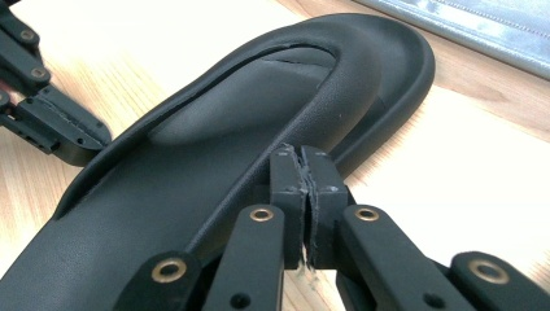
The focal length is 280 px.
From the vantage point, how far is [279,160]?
8.8 cm

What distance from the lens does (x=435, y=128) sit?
161 millimetres

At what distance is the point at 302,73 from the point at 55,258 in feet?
0.54

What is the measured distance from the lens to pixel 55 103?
0.465ft

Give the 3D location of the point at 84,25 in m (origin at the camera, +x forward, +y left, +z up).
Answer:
(0.289, 0.196, 0.134)

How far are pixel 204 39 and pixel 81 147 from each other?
144 mm

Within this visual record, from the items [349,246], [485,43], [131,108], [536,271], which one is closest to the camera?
[349,246]

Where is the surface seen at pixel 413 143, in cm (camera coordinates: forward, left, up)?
(15.9, -7.8, 0.7)

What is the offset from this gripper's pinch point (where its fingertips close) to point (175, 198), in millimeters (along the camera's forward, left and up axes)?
(24, 57, -15)

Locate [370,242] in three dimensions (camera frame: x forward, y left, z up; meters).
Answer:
(0.061, -0.021, -0.019)

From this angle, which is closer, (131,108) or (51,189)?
(51,189)

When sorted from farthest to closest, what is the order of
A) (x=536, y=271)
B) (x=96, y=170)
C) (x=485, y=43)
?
(x=485, y=43), (x=96, y=170), (x=536, y=271)

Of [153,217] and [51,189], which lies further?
[51,189]

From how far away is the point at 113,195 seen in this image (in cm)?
14.8

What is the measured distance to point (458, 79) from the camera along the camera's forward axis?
6.88 inches

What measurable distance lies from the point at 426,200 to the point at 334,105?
7.6 cm

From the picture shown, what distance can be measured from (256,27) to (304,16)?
41mm

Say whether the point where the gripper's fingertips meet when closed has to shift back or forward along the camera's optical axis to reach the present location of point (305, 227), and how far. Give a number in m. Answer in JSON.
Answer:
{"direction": "back", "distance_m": 0.029}

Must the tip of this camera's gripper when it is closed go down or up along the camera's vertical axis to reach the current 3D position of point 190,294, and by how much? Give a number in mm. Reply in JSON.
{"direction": "down", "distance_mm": 18}

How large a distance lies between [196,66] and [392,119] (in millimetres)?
155

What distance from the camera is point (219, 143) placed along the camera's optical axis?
0.15 meters

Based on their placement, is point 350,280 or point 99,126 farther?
point 99,126

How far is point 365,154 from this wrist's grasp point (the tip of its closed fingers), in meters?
0.05

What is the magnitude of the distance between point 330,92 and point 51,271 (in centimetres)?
15.1

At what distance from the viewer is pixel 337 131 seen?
0.338 feet

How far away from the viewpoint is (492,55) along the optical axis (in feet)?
0.58

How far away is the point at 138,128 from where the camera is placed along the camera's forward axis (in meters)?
0.14
